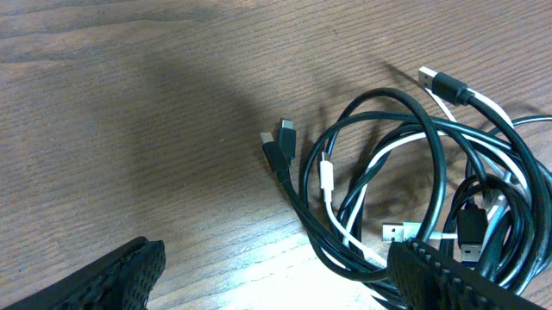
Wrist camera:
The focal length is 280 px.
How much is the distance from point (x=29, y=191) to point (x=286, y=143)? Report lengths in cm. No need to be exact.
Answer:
16 centimeters
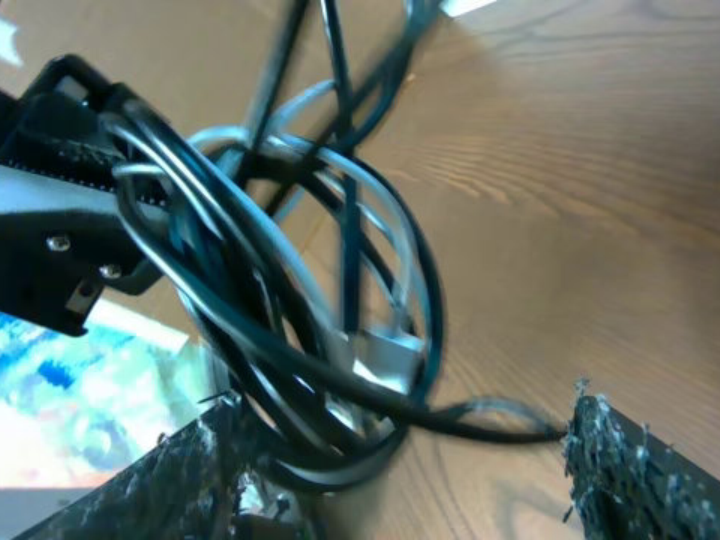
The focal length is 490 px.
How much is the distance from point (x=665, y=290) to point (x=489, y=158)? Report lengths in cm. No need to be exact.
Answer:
31 centimeters
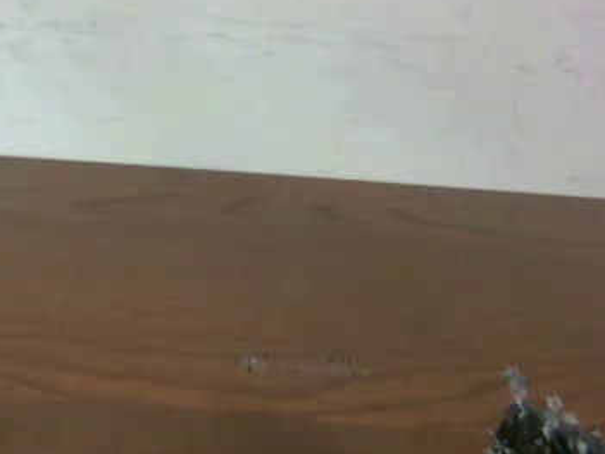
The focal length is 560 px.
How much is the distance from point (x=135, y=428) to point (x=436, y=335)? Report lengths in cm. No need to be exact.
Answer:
22 centimeters
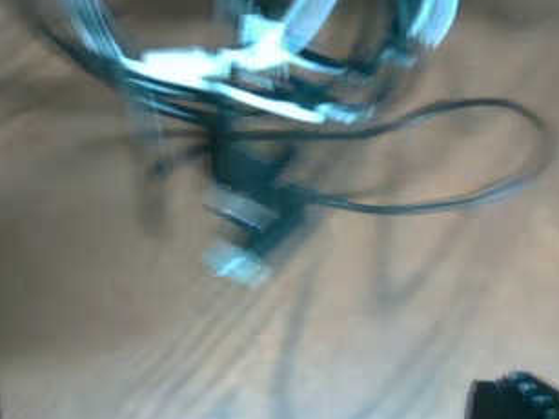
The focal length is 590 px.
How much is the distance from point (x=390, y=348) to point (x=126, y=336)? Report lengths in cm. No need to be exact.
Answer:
15 centimeters
